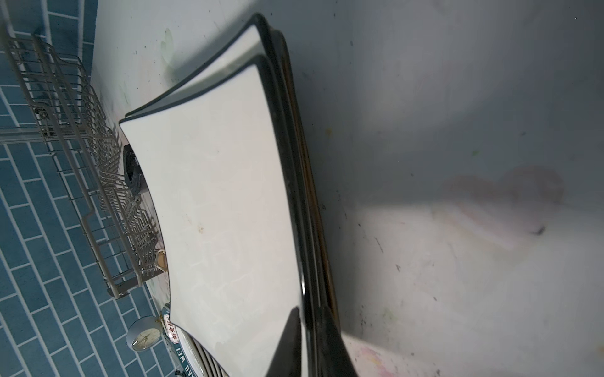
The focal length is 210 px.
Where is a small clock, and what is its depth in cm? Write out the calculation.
Location: (143, 335)
Endpoints: (136, 320), (152, 345)
Span in the image = √((152 − 136)² + (345 − 320)²) = 30 px
Real span ≈ 9.1 cm
Distance from the camera = focal length × real span ÷ span in the image = 210 × 9.1 ÷ 30 = 63.7 cm
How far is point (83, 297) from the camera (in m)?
0.660
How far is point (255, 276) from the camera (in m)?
0.119
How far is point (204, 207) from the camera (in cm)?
13.4
